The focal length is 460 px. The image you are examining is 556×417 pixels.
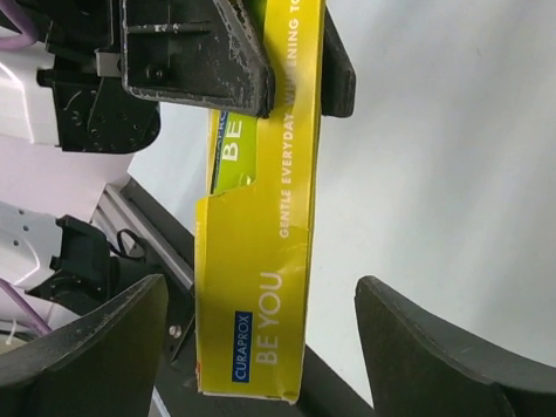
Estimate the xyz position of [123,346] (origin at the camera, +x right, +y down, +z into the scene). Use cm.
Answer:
(-3.5, 3.2, 10.2)

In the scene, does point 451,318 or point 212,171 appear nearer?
point 212,171

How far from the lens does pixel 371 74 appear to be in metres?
0.407

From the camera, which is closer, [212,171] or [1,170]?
[212,171]

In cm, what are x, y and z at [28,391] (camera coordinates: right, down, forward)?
(-3.5, 2.6, 6.1)

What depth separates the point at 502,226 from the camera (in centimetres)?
27.8

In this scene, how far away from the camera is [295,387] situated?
13.5 cm

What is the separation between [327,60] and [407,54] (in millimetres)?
275

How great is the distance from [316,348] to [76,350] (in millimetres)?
289

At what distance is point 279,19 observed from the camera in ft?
0.431

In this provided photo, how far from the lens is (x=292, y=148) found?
5.09 inches

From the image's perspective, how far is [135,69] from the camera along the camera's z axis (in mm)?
161

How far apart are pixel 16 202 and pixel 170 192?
0.294 metres

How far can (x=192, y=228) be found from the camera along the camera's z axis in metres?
0.547

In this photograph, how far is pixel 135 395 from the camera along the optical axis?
0.361 ft

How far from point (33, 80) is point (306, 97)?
206 mm

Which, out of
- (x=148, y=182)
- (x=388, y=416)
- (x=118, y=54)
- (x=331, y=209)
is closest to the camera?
(x=388, y=416)

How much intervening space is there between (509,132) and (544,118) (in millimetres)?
20

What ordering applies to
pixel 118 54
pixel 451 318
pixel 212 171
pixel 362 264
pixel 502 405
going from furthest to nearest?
1. pixel 362 264
2. pixel 451 318
3. pixel 118 54
4. pixel 212 171
5. pixel 502 405

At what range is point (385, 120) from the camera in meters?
0.377

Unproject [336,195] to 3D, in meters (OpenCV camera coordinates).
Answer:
(0.049, -0.011, 0.390)

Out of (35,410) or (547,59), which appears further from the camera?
(547,59)

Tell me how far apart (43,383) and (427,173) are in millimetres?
304
